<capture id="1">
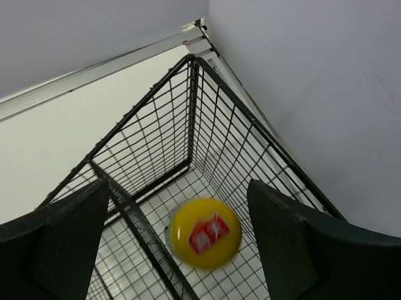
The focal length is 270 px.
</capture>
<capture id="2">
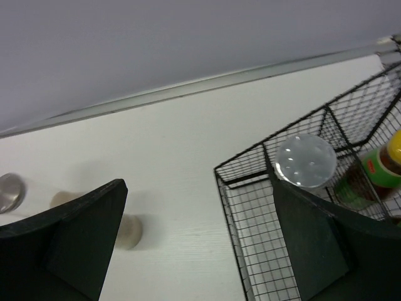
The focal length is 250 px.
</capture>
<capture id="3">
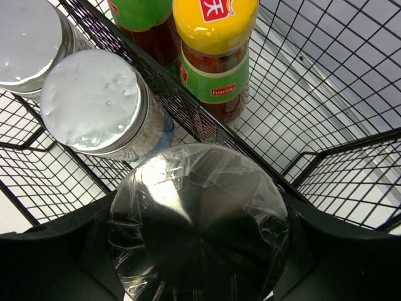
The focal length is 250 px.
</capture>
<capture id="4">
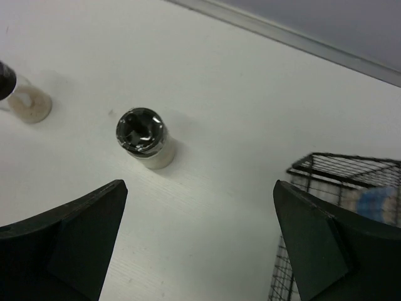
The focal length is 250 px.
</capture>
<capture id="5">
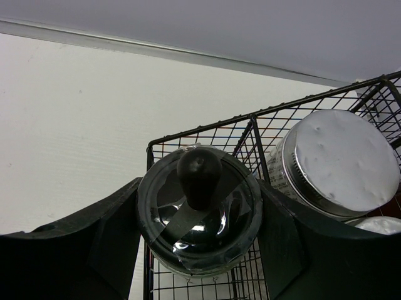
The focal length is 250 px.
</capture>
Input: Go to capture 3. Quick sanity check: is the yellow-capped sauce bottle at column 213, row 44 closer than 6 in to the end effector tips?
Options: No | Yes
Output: Yes
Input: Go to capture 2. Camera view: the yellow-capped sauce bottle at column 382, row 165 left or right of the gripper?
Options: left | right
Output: right
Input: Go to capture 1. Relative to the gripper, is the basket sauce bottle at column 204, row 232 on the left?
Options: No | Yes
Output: No
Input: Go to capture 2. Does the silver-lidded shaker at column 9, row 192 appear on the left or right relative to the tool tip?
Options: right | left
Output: left
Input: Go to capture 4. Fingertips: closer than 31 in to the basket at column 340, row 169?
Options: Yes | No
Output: Yes
